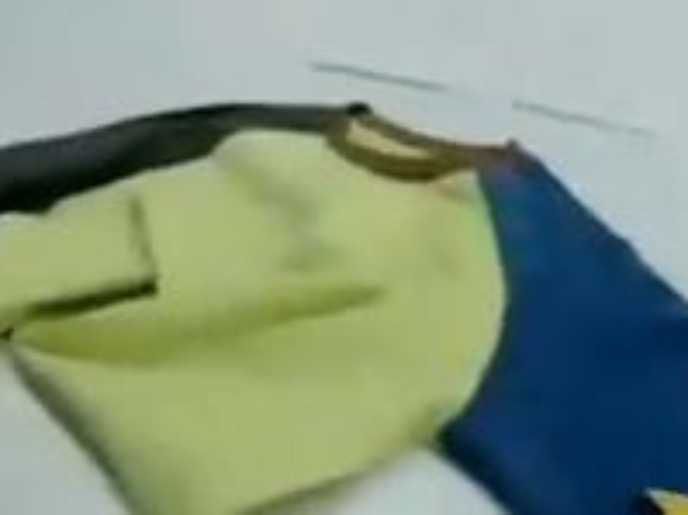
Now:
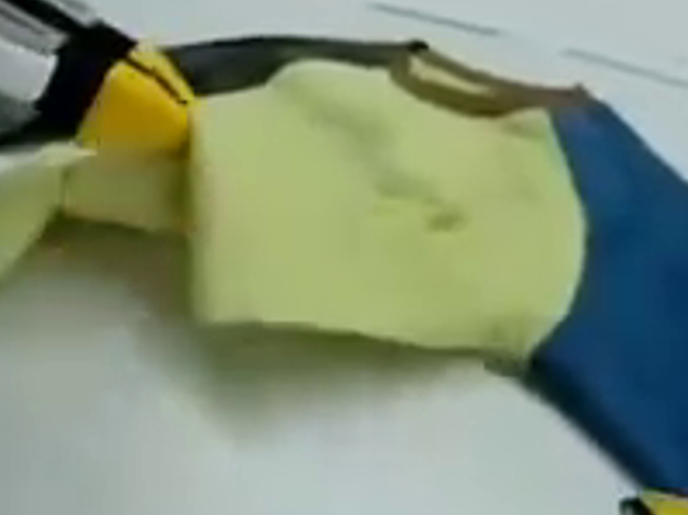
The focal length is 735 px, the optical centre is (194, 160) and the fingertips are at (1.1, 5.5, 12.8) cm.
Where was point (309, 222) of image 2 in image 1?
[239, 298]
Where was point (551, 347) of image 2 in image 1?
[466, 417]
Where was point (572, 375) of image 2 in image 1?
[487, 444]
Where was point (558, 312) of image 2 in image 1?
[473, 381]
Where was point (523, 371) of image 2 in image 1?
[438, 442]
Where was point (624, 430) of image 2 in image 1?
[538, 498]
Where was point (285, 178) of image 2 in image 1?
[218, 253]
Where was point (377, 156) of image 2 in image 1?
[308, 227]
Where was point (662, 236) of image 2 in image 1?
[583, 297]
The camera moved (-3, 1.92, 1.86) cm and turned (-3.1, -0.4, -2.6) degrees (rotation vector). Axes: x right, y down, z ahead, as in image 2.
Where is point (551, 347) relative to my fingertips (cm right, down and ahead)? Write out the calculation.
Same point in image 1: (466, 417)
Lens distortion: too large to triangulate
Depth ≈ 23.4 cm
Right of the camera ≈ 12.7 cm
Down from the camera ≈ 6.6 cm
From the fingertips = (right, down, depth) - fingertips = (12.7, 6.6, 23.4) - (1.1, 5.5, 12.8) = (11.6, 1.1, 10.6) cm
Between the fingers? no
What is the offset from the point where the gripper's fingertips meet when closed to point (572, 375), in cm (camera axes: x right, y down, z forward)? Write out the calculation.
Same point in image 1: (487, 444)
Lens distortion: too large to triangulate
Depth ≈ 22.3 cm
Right of the camera ≈ 13.1 cm
Down from the camera ≈ 7.4 cm
From the fingertips = (right, down, depth) - fingertips = (13.1, 7.4, 22.3) - (1.1, 5.5, 12.8) = (12.0, 1.9, 9.5) cm
Between the fingers? no
